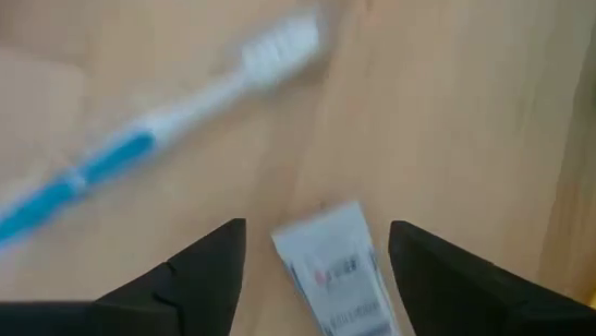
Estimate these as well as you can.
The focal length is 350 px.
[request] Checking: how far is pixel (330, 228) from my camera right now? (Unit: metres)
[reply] 0.137
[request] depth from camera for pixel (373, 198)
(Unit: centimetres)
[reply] 14.5
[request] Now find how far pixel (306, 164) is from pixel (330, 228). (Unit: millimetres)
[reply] 27
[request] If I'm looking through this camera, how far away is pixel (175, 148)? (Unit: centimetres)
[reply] 13.9
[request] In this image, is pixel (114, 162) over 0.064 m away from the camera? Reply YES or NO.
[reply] YES
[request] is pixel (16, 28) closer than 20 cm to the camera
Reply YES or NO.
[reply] YES
